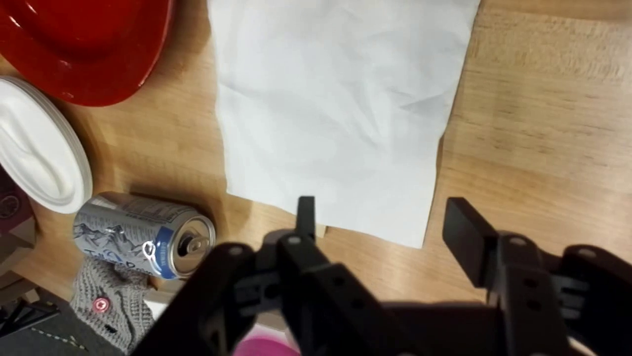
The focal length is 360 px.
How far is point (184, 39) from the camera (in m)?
0.262
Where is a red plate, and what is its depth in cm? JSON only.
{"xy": [82, 45], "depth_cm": 29.9}
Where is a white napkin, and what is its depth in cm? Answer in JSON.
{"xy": [338, 68], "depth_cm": 22.3}
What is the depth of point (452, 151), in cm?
21.6
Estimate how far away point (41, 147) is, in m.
0.382
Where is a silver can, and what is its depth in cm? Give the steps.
Pixel: (145, 234)
Opposite edges: (133, 268), (154, 199)
Span in pixels = √((154 - 133)² + (268 - 199)²) = 72 px
Actual span ≈ 6.1 cm
Distance = focal length × actual span / span in pixels = 360 × 6.1 / 72 = 30.5 cm
